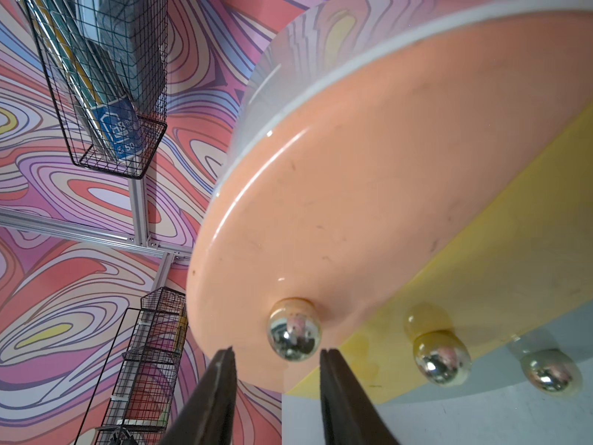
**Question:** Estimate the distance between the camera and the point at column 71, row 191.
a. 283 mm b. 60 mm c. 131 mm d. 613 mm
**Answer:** d

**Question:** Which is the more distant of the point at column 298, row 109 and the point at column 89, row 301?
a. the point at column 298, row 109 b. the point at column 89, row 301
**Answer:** b

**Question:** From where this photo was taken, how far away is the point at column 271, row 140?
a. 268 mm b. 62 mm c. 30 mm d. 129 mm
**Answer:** b

